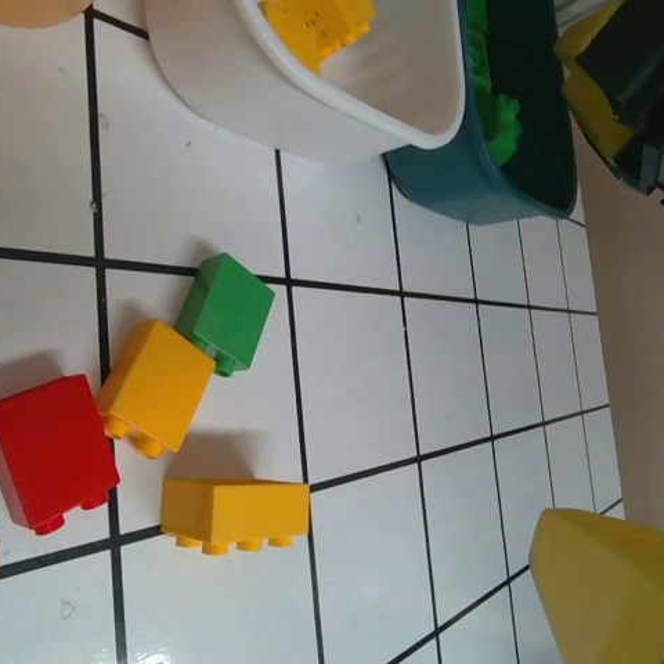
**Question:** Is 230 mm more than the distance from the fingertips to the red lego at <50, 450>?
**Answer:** Yes

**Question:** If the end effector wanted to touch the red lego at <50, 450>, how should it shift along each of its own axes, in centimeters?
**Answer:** 6.4 cm left, 3.3 cm down and 6.4 cm forward

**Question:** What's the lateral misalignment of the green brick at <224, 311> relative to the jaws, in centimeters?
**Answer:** 1.4 cm left

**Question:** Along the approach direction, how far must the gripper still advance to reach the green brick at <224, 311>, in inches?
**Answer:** 5.2 in

